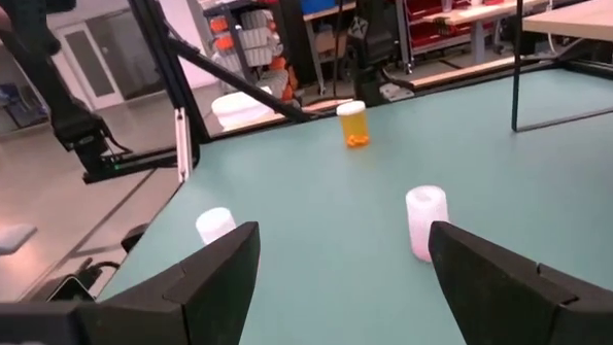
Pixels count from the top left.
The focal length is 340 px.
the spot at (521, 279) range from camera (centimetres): 6.5
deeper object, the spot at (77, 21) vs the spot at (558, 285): spot at (77, 21)
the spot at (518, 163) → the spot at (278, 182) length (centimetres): 31.2
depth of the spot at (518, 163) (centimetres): 38.7
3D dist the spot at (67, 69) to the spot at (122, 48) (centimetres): 69.1
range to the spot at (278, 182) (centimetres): 49.6
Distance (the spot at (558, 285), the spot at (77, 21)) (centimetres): 522.2
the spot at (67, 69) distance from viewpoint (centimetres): 415.2
